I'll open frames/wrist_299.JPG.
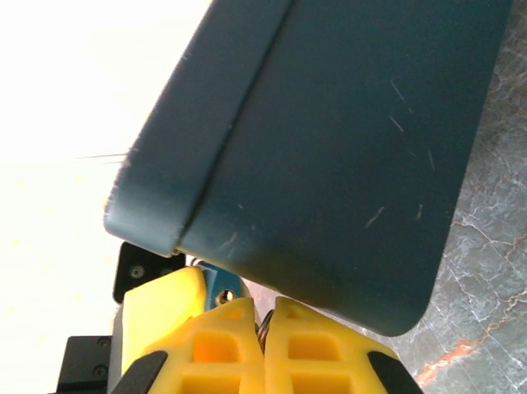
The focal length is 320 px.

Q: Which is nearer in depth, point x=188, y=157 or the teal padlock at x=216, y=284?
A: Point x=188, y=157
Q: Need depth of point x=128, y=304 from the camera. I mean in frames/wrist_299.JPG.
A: 0.123 metres
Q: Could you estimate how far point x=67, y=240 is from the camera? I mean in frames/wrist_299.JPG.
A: 0.719 metres
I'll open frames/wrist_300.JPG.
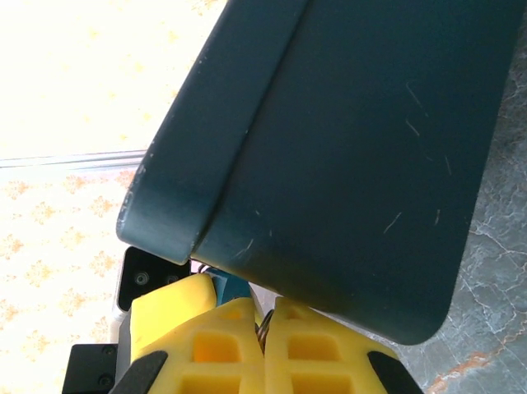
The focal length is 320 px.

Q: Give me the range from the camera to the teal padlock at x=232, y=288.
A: 0.115 metres
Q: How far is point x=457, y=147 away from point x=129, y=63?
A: 0.626 metres
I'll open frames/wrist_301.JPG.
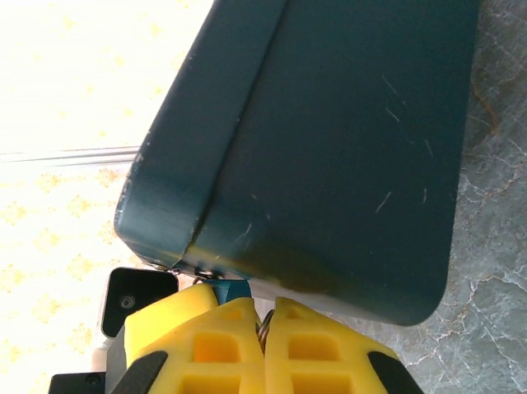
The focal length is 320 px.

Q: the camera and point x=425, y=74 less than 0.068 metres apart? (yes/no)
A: No
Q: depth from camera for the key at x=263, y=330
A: 0.072 metres
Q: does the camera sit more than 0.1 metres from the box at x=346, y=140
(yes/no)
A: No
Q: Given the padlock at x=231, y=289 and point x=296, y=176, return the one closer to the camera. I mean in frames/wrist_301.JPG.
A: Point x=296, y=176
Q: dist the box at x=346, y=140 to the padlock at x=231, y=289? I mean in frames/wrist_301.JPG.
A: 0.066 metres
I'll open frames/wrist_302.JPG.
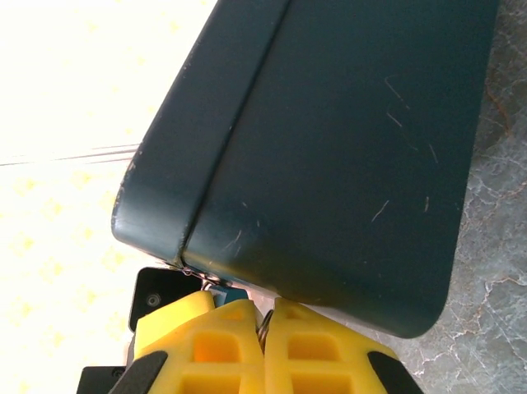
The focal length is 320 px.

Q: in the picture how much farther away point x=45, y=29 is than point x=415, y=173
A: 0.405 metres
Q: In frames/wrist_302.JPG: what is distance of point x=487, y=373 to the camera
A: 0.136 metres
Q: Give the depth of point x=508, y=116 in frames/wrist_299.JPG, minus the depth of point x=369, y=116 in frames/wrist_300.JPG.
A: 0.030 metres
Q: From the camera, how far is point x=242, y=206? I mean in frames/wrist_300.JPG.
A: 0.072 metres
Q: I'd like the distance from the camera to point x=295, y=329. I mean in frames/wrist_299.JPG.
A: 0.072 metres
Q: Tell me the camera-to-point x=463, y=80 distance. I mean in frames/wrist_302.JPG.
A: 0.089 metres
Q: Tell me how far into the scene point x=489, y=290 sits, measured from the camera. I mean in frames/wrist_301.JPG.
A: 0.124 metres
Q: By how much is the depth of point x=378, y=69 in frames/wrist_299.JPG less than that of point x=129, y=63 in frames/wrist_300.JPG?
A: 0.499 metres
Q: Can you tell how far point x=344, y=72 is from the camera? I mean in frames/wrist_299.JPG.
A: 0.083 metres
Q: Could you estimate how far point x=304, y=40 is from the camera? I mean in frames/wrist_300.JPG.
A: 0.081 metres
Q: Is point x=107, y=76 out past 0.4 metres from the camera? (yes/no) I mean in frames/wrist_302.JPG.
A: Yes
